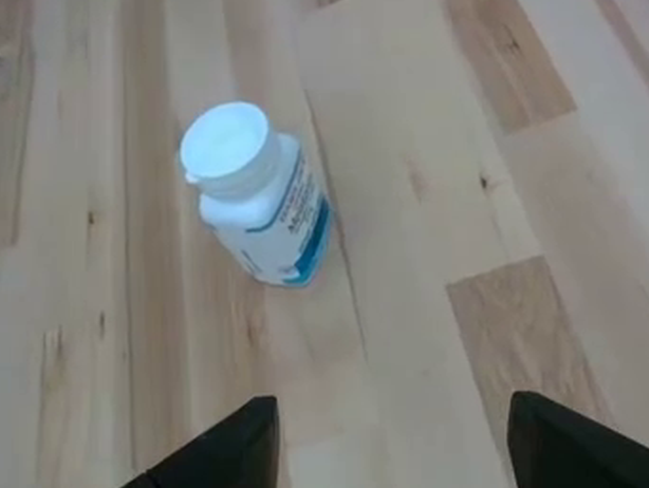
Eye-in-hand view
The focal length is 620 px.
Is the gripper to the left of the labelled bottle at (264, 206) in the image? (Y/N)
N.
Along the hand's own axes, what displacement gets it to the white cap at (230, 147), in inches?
Left by 2.1 in, then up by 1.4 in, then forward by 6.2 in.
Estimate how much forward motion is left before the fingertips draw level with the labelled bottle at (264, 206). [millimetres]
162 mm.
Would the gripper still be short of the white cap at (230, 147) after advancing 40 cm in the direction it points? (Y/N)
N.
